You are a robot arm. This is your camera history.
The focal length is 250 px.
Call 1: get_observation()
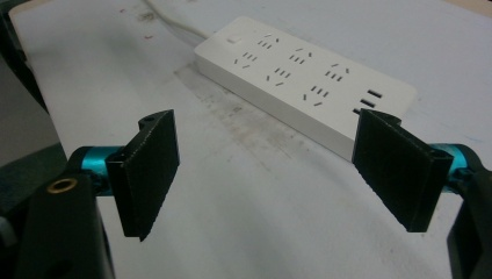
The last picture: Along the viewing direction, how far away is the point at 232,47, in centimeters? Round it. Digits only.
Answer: 27
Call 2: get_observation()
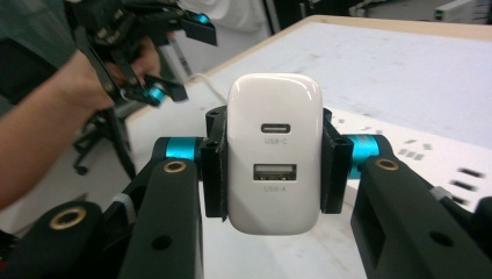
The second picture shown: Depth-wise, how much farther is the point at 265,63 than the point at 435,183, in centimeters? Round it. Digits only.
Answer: 34
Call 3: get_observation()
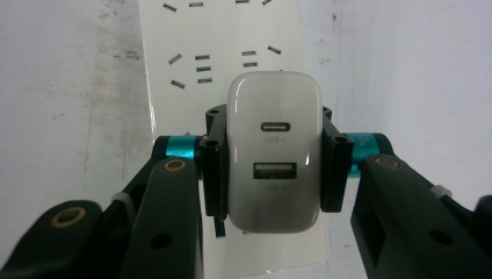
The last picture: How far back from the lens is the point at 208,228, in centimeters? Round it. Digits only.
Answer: 13
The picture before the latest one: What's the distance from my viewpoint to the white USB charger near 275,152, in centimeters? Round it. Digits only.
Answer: 9
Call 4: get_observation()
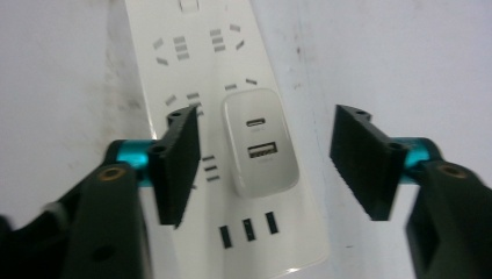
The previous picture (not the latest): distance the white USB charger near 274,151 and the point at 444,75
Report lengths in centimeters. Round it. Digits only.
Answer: 17
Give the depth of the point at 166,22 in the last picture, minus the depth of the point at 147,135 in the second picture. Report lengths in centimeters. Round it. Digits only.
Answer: -28
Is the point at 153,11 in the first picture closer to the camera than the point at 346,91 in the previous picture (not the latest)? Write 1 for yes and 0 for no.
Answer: 0
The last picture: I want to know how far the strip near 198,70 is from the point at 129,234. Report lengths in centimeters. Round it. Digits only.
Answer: 13
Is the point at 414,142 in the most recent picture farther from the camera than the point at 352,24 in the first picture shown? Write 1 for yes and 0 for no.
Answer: 0
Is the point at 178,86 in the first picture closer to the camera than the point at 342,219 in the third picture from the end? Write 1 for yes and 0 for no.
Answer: 0
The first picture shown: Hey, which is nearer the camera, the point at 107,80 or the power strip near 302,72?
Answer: power strip near 302,72
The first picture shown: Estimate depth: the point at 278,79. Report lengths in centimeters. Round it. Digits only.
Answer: 24
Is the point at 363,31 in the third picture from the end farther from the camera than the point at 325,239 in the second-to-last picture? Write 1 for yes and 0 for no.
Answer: 1
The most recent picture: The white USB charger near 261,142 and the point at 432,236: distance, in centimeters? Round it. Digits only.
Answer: 10
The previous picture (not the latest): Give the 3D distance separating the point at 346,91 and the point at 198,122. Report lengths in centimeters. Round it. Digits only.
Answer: 10
